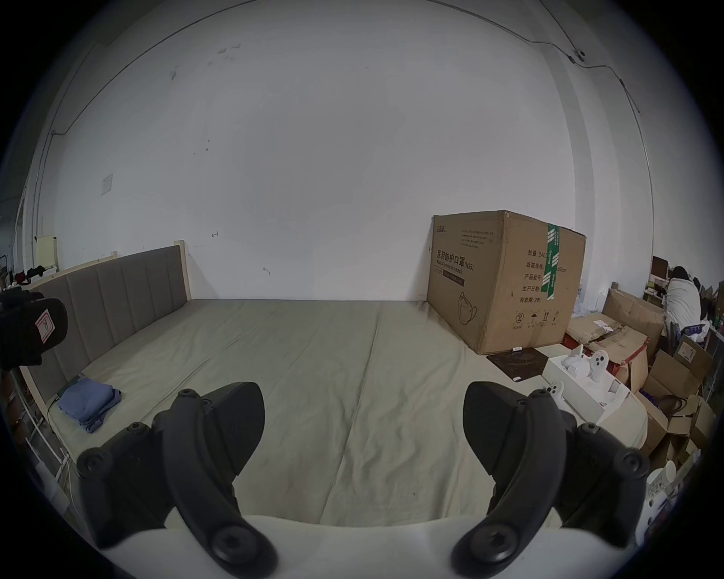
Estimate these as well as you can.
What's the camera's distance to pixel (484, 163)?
1.009 m
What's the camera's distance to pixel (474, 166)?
1.016 m
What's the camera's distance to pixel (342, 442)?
0.347 m
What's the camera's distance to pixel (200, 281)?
1.084 m
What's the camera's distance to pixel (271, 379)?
0.514 m
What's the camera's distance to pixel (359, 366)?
0.599 m
